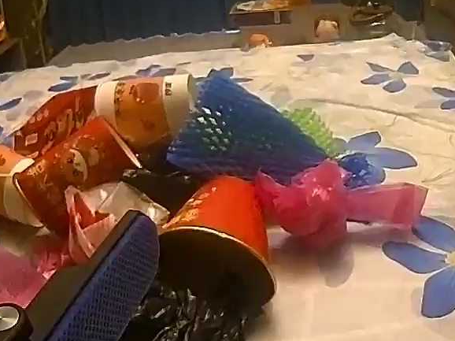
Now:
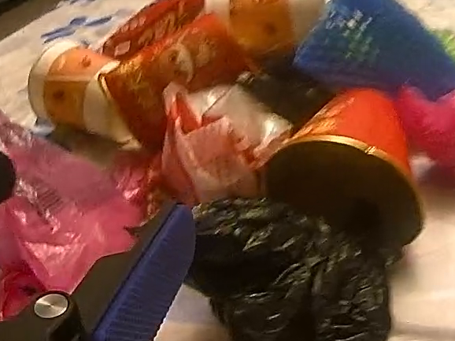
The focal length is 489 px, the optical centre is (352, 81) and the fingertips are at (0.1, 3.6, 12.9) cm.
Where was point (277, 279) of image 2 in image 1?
[154, 339]
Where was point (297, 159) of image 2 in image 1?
[170, 243]
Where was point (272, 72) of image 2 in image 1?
[151, 167]
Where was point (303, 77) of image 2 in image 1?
[177, 169]
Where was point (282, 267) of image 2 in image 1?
[158, 329]
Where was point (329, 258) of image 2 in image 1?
[194, 321]
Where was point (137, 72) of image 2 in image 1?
[43, 174]
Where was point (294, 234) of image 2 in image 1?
[165, 305]
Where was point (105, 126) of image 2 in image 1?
[22, 216]
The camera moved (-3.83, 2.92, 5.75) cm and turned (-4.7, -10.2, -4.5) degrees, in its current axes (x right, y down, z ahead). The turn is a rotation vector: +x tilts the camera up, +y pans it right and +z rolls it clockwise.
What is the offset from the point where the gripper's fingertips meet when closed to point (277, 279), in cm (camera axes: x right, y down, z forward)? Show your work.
Match in image 1: (154, 339)
Lens distortion: too large to triangulate
Estimated depth ~ 16.5 cm
Right of the camera ~ -2.7 cm
Down from the camera ~ 7.1 cm
From the fingertips = (right, down, depth) - fingertips = (-2.7, 7.1, 16.5) - (0.1, 3.6, 12.9) = (-2.8, 3.5, 3.6) cm
Between the fingers? no
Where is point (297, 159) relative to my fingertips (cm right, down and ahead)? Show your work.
Match in image 1: (170, 243)
Lens distortion: too large to triangulate
Estimated depth ~ 21.7 cm
Right of the camera = (x - centre x) * depth / focal length = (297 - 352) * 21.7 / 489 = -2.4 cm
Down from the camera = (y - centre y) * depth / focal length = (159 - 81) * 21.7 / 489 = 3.5 cm
From the fingertips = (right, down, depth) - fingertips = (-2.4, 3.5, 21.7) - (0.1, 3.6, 12.9) = (-2.5, -0.1, 8.8) cm
Between the fingers? no
